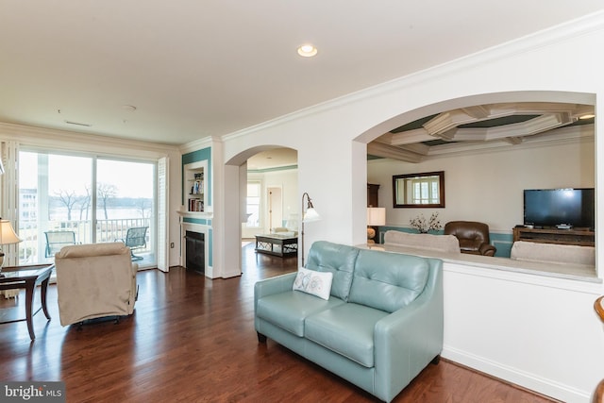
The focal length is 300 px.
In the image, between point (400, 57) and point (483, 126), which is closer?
point (400, 57)

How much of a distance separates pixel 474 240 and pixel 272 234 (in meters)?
4.56

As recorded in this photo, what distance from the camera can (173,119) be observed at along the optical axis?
426 centimetres

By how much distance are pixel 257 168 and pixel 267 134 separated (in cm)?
567

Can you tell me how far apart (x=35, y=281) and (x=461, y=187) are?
6692 mm

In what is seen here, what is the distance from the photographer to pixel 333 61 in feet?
8.27

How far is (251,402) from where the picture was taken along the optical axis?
2061 millimetres

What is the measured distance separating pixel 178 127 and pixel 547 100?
181 inches

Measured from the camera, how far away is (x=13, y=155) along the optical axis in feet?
14.9

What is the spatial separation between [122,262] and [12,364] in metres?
1.19

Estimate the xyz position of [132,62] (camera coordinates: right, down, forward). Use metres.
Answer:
(-1.43, -1.17, 2.53)

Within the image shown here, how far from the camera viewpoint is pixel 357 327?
7.10ft

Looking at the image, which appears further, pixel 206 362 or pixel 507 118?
pixel 507 118

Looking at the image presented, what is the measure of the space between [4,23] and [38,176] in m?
3.90

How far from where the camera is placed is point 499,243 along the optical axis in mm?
5543

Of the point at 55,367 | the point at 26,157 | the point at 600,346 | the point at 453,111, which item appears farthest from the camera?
the point at 26,157

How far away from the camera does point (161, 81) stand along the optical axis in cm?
293

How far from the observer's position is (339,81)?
2.93 m

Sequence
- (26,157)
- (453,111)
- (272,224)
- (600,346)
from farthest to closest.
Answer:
(272,224) → (26,157) → (453,111) → (600,346)

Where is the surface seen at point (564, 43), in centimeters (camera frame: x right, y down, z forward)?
(179, -108, 204)

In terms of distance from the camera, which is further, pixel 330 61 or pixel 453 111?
pixel 453 111

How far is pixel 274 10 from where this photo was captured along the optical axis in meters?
1.85

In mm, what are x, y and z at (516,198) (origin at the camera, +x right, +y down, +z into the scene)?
(3827, -50, 5332)
